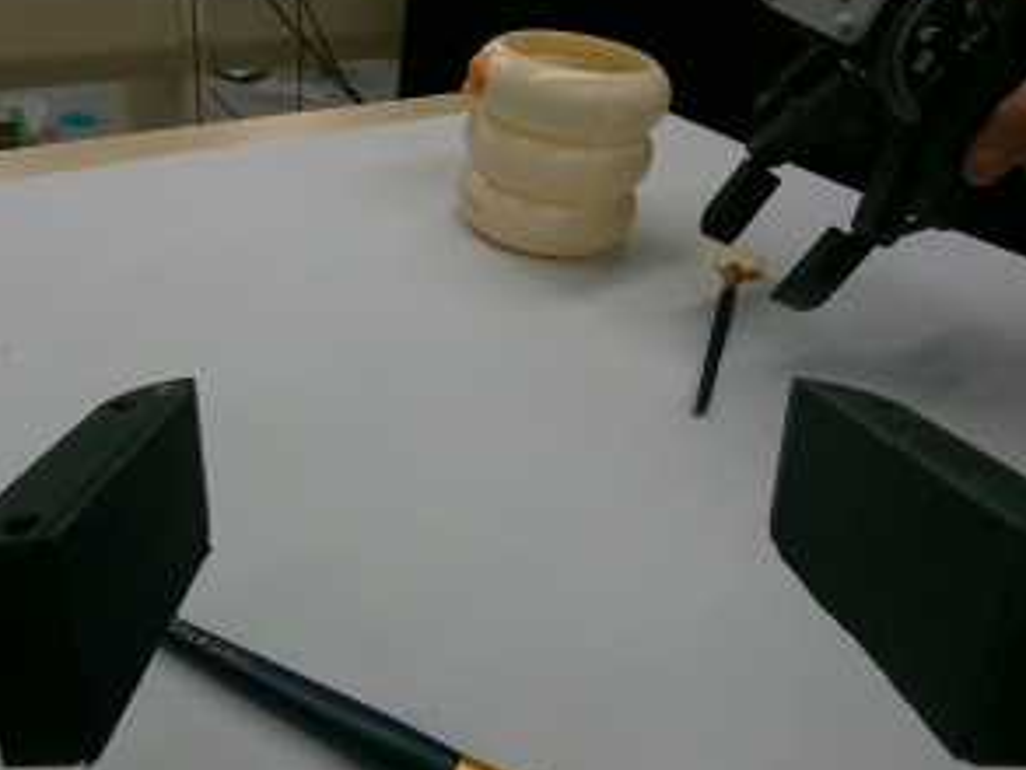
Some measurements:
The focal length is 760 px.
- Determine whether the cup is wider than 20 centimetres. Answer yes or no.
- no
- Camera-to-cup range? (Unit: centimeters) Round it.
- 37 centimetres
